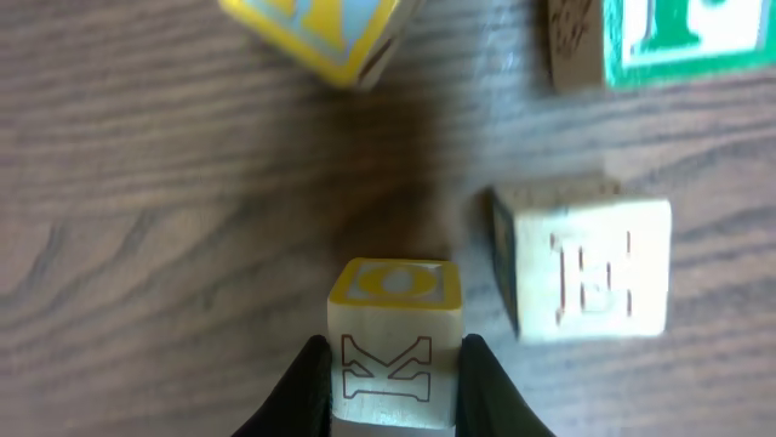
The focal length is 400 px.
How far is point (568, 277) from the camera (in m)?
0.080
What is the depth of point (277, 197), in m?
0.114
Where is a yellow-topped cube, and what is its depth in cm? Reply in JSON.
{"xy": [394, 298], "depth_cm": 8.6}
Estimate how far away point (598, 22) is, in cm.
6.8
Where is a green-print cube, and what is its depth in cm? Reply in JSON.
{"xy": [626, 43], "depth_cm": 6.7}
